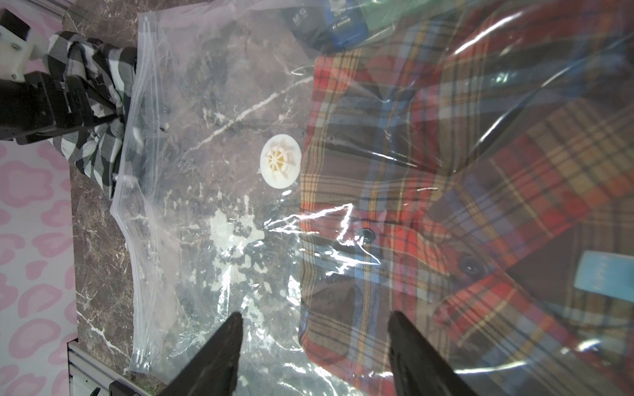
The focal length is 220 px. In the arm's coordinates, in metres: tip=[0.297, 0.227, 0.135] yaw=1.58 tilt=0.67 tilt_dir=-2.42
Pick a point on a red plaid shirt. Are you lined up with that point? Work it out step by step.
Red plaid shirt: at (445, 171)
Going straight down, the gripper lands at: (366, 271)
Gap right in the picture: about 0.053 m
Gap up in the picture: about 0.069 m
Picture right, in the arm's axes = (cos(yaw), sin(yaw)) = (cos(1.58), sin(1.58)) = (-0.009, 1.000)
Picture up, in the arm's axes = (-sin(yaw), cos(yaw)) = (-1.000, -0.009)
Move = gap right * picture right + gap up * picture up = 0.053 * (-0.009, 1.000) + 0.069 * (-1.000, -0.009) = (-0.069, 0.052) m
New position = tip + move = (0.297, 0.227) + (-0.069, 0.052) = (0.228, 0.279) m
Distance to move = sqrt((-0.069)^2 + 0.052^2) = 0.086 m
Lined up (within 0.02 m)? 0.086 >= 0.02, so no
